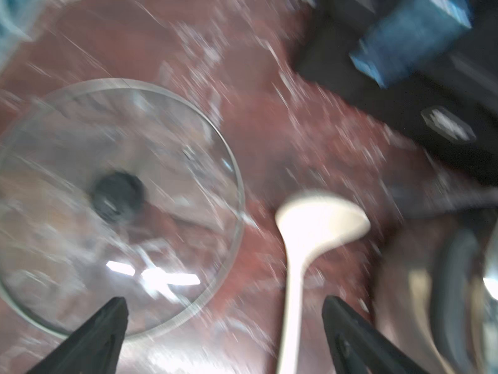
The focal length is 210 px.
Is the spoon at pixel (321, 221) left or right of the gripper, and by how much?
right: 100 mm
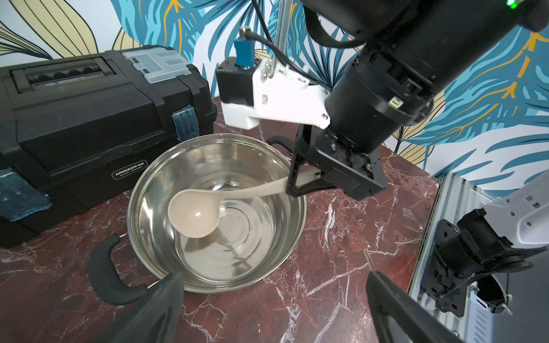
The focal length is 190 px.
Is the spoon at pixel (193, 207) left or right of the gripper, and by how much?
left: 142 mm
